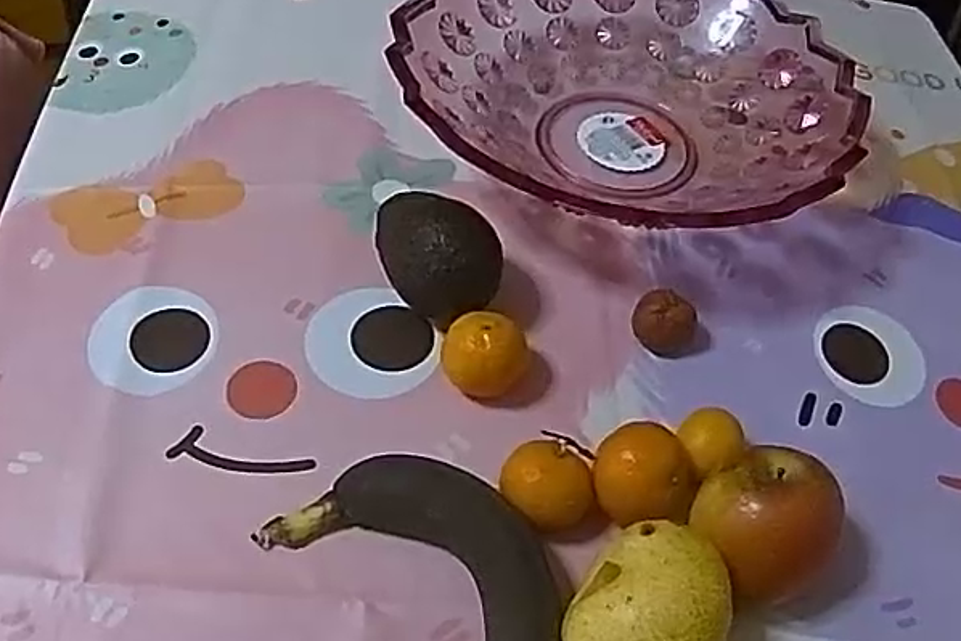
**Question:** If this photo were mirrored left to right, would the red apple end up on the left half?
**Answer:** yes

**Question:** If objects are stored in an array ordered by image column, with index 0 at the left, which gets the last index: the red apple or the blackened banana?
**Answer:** the red apple

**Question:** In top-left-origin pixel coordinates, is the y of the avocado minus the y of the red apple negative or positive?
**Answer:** negative

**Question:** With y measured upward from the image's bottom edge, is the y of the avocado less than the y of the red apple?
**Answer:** no

